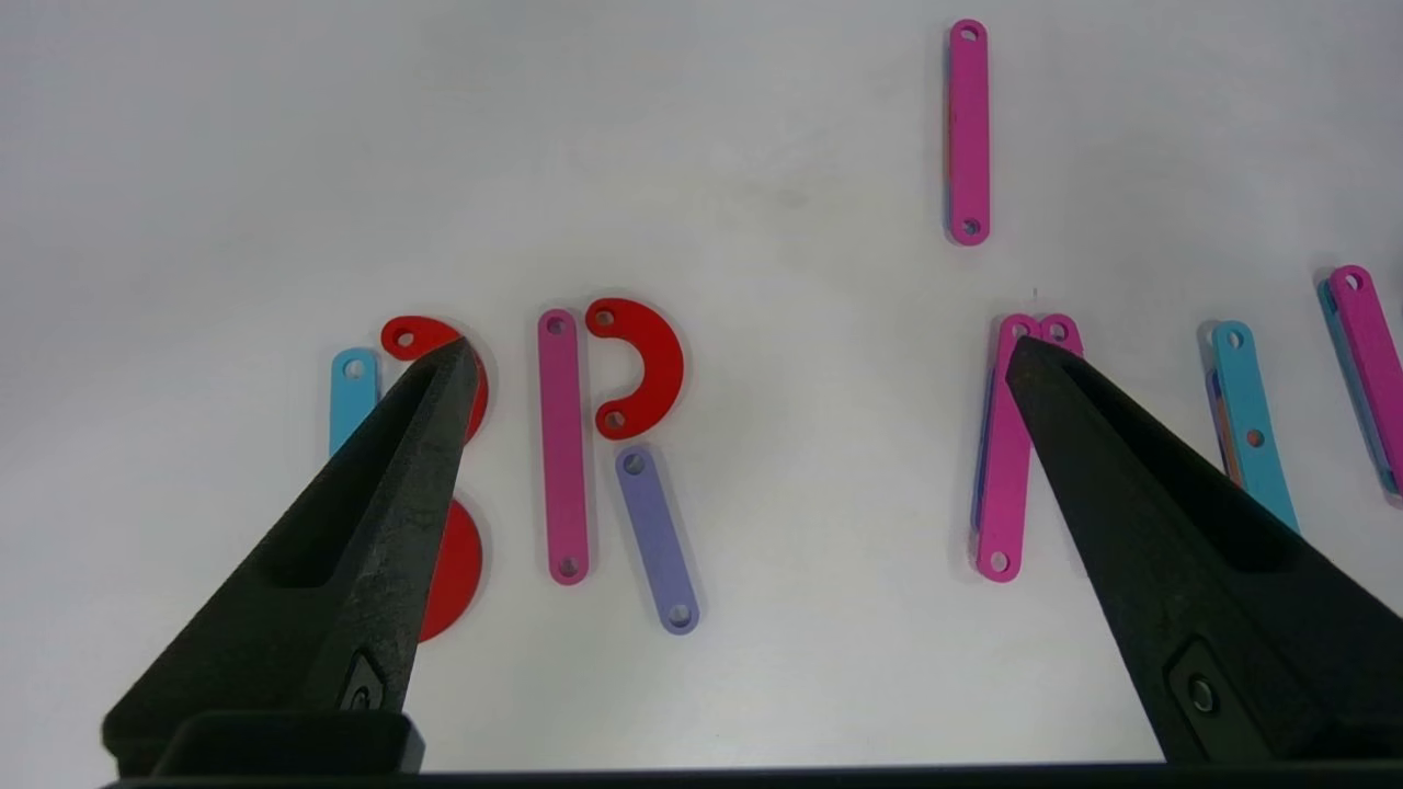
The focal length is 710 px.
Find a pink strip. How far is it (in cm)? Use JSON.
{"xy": [557, 341], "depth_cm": 34.0}
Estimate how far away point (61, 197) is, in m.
0.348
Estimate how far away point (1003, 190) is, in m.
0.378
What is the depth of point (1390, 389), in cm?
35.5
